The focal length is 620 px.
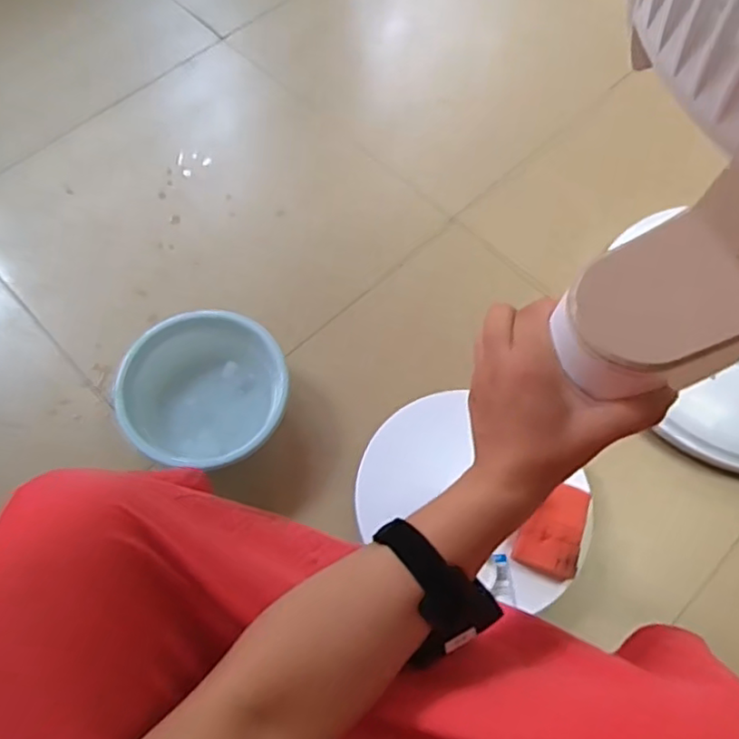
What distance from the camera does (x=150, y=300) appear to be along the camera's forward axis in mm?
936

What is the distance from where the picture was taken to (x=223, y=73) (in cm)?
117.5

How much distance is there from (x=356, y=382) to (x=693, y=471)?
0.47 m

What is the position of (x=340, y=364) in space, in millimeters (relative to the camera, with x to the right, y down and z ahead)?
(-41, -6, 866)

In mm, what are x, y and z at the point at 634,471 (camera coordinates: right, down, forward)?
(348, 136, 829)

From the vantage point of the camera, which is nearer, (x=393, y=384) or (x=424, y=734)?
(x=424, y=734)

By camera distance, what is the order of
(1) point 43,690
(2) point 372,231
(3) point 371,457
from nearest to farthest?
(1) point 43,690, (3) point 371,457, (2) point 372,231

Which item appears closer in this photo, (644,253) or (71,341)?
(644,253)

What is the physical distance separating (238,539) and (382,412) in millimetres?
453

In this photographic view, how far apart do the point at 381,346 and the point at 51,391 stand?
18.78 inches

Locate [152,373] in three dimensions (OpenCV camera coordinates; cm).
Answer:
(-28.6, 0.5, 80.0)

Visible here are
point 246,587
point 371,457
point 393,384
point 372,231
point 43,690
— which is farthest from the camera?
point 372,231

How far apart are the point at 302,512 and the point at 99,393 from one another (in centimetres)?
34.0

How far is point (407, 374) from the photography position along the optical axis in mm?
890

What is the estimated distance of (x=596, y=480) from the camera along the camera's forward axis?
0.81m

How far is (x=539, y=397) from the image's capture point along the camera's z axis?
386mm

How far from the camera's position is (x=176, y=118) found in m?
1.10

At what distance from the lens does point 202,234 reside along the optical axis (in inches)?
39.73

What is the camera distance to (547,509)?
2.483ft

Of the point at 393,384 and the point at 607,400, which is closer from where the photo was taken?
the point at 607,400

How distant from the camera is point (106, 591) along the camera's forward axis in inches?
13.41

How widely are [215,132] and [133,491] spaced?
90.8 cm

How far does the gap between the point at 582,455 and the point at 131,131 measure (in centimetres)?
99.0
